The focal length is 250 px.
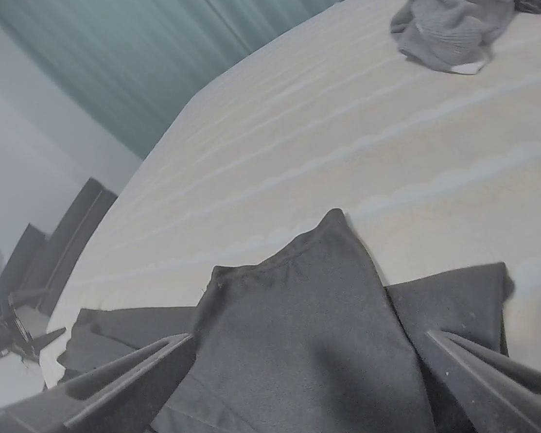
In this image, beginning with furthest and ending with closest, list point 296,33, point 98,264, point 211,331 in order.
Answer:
point 296,33
point 98,264
point 211,331

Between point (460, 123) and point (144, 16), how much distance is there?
185.8 cm

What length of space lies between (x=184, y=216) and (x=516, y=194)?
376 millimetres

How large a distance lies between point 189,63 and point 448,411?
74.01 inches

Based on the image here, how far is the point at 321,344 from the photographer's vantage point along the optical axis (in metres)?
0.13

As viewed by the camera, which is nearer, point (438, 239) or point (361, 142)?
point (438, 239)

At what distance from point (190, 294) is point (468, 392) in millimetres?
244

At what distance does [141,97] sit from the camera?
1.77 m

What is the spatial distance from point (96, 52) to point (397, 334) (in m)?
2.32

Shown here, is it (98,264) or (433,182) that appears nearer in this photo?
(433,182)

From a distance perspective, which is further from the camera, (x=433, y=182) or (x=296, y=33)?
(x=296, y=33)

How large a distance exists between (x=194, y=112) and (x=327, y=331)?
3.178 ft

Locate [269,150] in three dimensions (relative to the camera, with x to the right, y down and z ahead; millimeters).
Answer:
(-3, -85, 320)

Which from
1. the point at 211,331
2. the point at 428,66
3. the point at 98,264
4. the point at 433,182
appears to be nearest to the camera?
the point at 433,182

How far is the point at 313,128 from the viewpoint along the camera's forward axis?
0.29 metres

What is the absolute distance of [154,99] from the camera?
1768 millimetres

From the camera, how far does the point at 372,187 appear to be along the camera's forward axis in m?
0.18

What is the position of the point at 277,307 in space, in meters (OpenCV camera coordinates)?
(0.004, 0.061, 0.165)

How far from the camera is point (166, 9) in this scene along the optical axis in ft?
3.92

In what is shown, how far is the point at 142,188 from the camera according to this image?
0.69 m

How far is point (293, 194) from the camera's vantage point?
0.24 m

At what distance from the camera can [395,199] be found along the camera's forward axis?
0.528 feet

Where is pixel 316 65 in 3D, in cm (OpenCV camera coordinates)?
(8.0, -27.9, 41.8)
